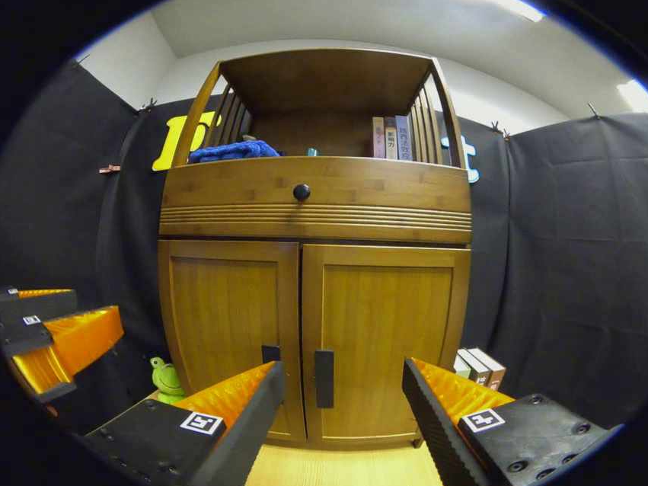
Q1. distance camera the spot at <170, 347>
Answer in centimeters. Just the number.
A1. 36.7

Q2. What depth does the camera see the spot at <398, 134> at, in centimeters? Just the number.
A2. 60.9

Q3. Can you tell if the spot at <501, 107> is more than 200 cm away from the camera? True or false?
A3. False

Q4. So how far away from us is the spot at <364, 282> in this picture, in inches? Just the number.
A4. 14.4

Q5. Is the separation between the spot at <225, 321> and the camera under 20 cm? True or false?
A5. False

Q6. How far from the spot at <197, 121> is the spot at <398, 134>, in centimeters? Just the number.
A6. 52.9

